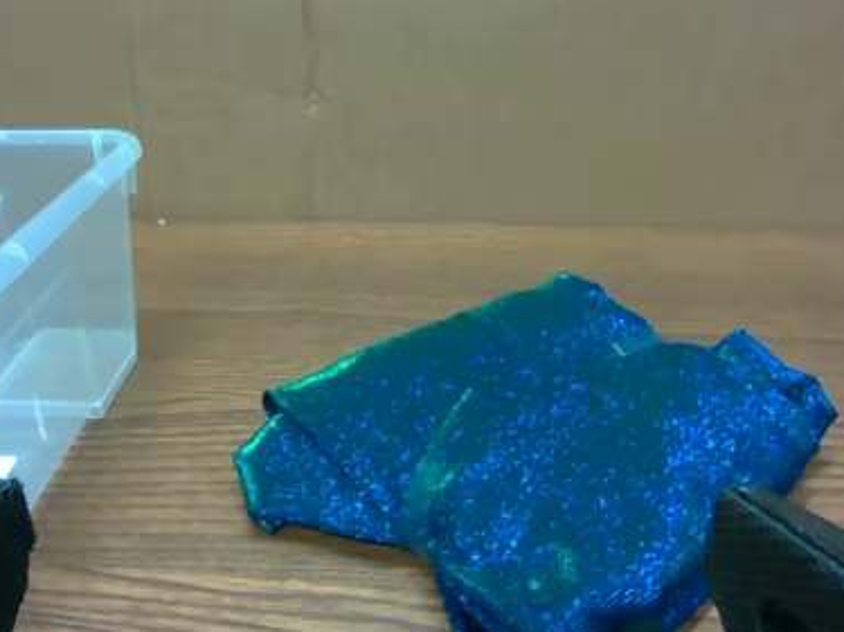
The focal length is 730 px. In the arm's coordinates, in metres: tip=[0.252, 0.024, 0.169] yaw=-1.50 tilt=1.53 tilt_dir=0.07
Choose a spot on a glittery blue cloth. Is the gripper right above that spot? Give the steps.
Glittery blue cloth: pixel (521, 444)
Where the gripper would land: below the picture
Error right in the picture ≈ 0.067 m
Error up in the picture ≈ 0.193 m
Picture right, in the arm's axes = (cos(yaw), sin(yaw)) = (cos(-1.50), sin(-1.50)) = (0.071, -0.997)
Picture up, in the arm's axes = (-sin(yaw), cos(yaw)) = (0.997, 0.071)
Move = error right × picture right + error up × picture up = 0.067 × (0.071, -0.997) + 0.193 × (0.997, 0.071) = (0.197, -0.053) m
Target = tip + move = (0.252, 0.024) + (0.197, -0.053) = (0.449, -0.029) m
Length of the move = √(0.197² + (-0.053)²) = 0.204 m
Lined up (within 0.02 m)? 0.204 ≥ 0.02, so no
